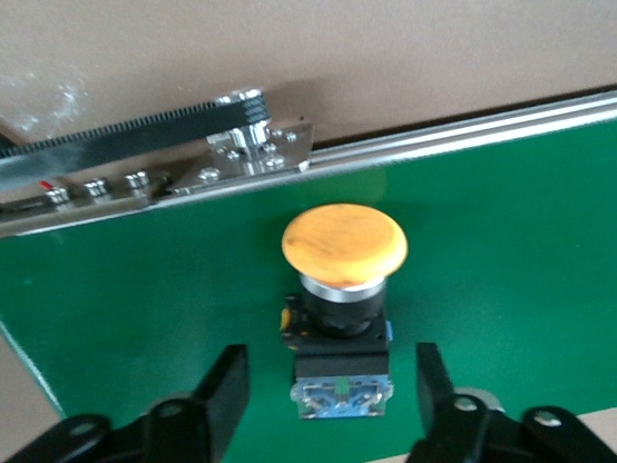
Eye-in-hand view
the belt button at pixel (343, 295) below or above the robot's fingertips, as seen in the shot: Above
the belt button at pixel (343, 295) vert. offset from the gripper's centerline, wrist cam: Up by 33 mm
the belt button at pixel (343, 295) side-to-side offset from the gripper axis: Right by 5 mm
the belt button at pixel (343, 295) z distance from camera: 141 mm
